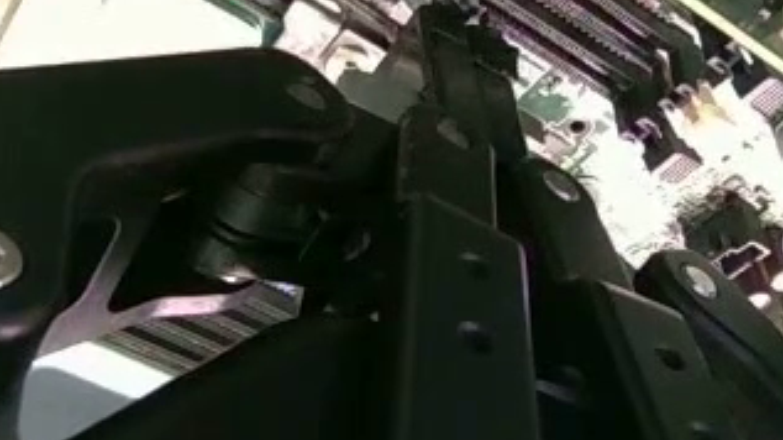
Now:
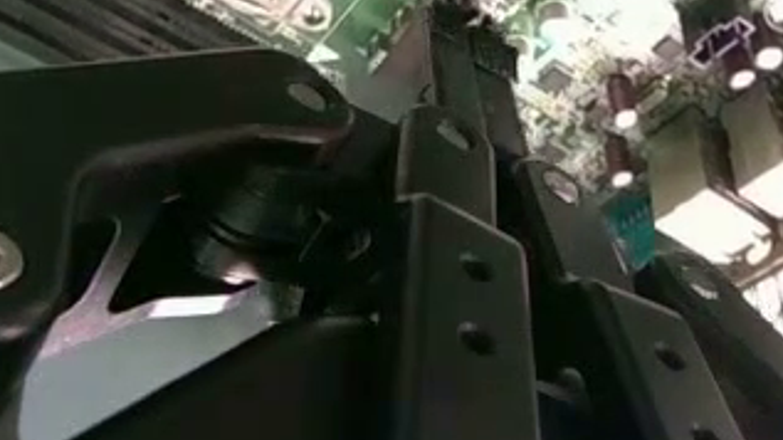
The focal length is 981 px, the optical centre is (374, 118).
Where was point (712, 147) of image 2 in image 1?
hidden
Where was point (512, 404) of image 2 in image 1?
on the gripper
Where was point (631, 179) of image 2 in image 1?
hidden
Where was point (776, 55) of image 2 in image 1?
out of view
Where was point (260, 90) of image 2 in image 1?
on the gripper
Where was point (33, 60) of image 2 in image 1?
out of view
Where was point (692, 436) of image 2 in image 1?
on the gripper
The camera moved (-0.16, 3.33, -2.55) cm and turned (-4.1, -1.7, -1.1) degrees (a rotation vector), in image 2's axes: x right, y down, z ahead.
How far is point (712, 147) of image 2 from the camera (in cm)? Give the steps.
Match in image 1: hidden, so can't triangulate
Estimated depth: about 23.5 cm
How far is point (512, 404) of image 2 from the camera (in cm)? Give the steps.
Match in image 1: it moves with the camera, so can't triangulate
Estimated depth: about 7.7 cm
